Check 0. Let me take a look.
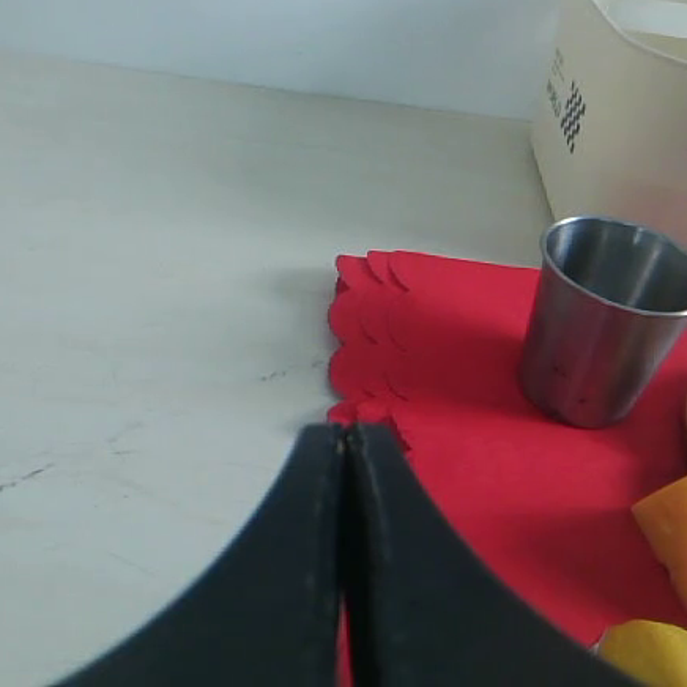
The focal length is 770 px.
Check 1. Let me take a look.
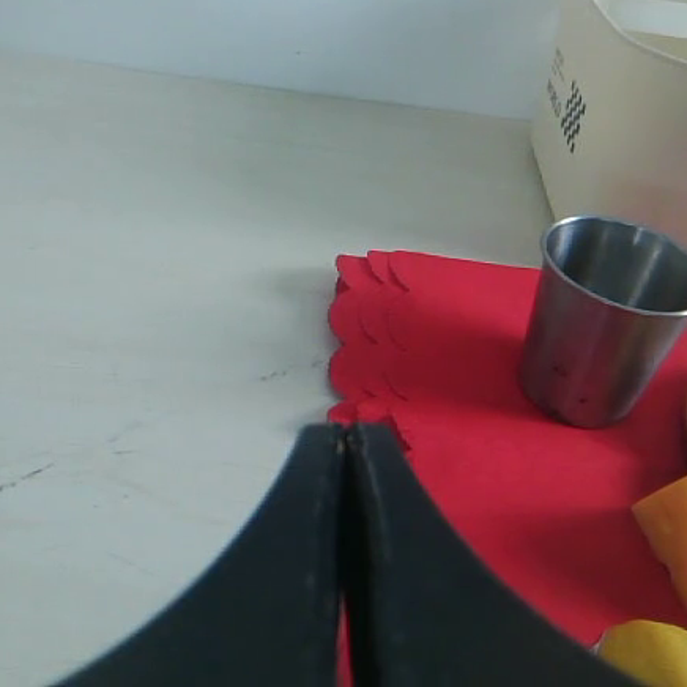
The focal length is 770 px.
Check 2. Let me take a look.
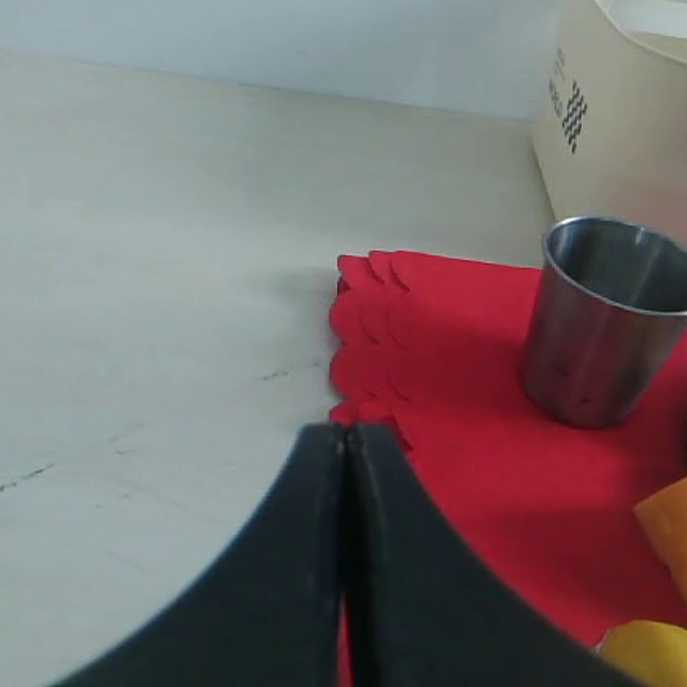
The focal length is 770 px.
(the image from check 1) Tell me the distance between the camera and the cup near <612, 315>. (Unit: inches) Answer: 12.5 inches
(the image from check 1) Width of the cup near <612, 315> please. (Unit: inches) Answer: 2.5 inches
